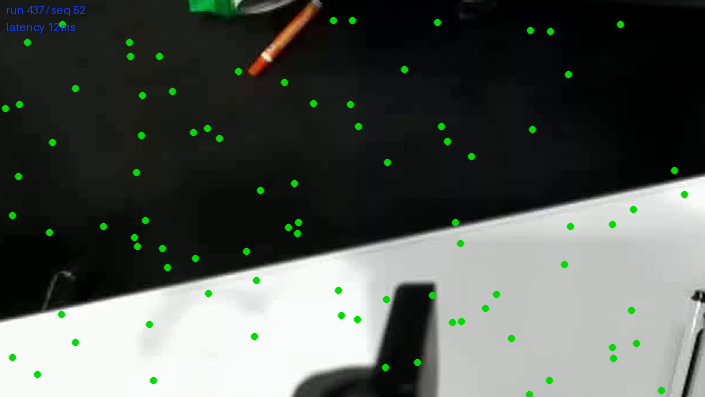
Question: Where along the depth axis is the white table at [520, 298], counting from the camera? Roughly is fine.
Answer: Roughly 17 in

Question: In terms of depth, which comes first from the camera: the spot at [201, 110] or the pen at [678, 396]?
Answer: The pen at [678, 396]

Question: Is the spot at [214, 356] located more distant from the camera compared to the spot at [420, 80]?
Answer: No

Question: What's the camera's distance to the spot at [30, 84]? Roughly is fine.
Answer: Roughly 47 in

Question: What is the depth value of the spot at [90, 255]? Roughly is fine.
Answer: Roughly 47 in

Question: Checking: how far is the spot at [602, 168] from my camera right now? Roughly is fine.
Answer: Roughly 43 in

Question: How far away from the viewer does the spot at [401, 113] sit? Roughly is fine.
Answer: Roughly 44 in

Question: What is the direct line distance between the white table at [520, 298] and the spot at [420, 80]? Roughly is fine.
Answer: Roughly 28 in

